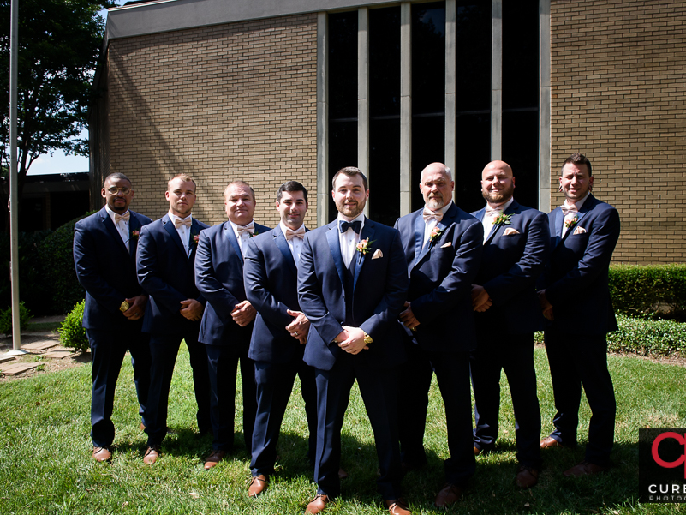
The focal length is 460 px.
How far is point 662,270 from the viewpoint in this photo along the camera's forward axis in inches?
332

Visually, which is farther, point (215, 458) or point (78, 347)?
point (78, 347)

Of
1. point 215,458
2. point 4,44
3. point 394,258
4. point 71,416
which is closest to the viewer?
point 394,258

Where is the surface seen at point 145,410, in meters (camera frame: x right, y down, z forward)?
(-1.91, 1.48, 4.45)

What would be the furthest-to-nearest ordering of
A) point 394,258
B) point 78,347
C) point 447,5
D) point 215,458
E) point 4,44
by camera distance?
point 4,44 > point 447,5 > point 78,347 > point 215,458 > point 394,258

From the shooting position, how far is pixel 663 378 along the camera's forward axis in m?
6.05

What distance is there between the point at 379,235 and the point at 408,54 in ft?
27.3

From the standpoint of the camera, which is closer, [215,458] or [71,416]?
[215,458]

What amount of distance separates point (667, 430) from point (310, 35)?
1022 cm

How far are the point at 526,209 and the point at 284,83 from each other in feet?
27.9

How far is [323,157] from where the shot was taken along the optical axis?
10.7 meters

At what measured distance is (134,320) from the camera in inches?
177

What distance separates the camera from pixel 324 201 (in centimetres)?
1081

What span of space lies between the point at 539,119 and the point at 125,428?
9.43 metres

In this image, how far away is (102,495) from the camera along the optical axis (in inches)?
141

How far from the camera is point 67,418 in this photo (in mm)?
5163

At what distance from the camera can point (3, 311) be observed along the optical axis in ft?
32.0

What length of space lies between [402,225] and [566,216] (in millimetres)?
1468

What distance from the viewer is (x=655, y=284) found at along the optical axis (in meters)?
8.42

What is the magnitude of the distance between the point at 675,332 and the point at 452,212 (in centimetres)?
577

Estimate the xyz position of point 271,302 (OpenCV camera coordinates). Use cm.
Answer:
(-56, 35, 357)

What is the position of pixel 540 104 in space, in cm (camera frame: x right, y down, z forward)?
(421, -325, 972)

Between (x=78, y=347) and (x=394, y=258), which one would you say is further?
(x=78, y=347)
